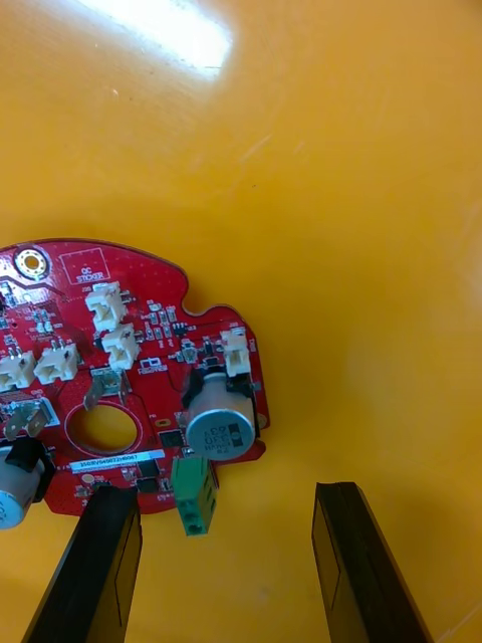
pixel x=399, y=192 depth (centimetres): 9.7
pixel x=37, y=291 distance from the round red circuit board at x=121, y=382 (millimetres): 30
